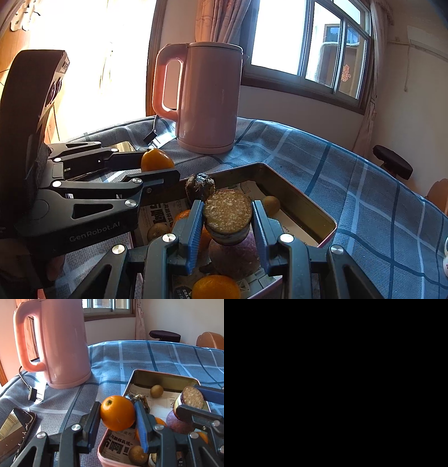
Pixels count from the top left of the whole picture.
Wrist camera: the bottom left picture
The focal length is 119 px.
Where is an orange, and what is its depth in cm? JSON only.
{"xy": [117, 412], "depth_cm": 9.7}
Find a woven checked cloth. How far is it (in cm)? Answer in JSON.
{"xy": [159, 356], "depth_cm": 38.0}
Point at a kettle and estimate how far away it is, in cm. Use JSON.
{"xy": [59, 339], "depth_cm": 22.7}
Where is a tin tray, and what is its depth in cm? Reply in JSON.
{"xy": [161, 377], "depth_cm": 24.5}
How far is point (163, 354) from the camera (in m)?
0.390
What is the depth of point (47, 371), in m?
0.250
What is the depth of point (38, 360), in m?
0.370
